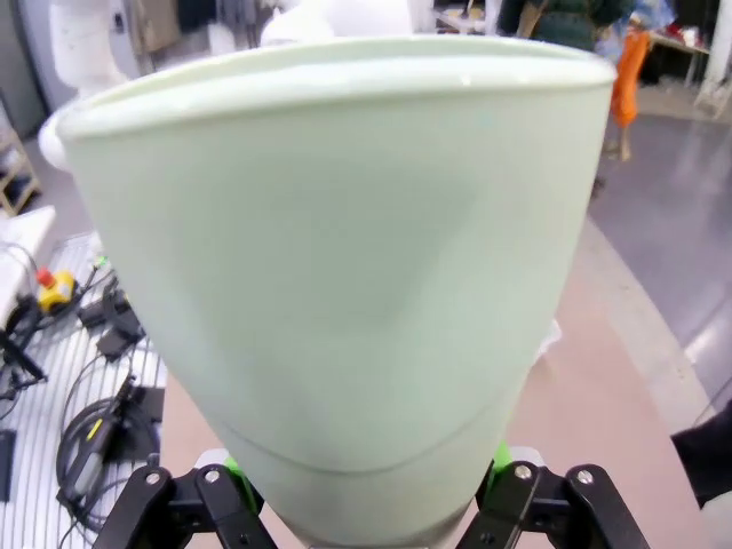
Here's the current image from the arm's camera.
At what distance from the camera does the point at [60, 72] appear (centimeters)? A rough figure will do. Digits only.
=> 50
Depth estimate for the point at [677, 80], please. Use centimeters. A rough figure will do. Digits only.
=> 374
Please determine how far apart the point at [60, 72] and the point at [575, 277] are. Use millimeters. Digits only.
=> 915
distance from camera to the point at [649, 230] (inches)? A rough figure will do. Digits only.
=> 75
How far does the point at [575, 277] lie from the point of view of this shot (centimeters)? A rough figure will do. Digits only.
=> 57
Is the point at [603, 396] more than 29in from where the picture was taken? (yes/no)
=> No.
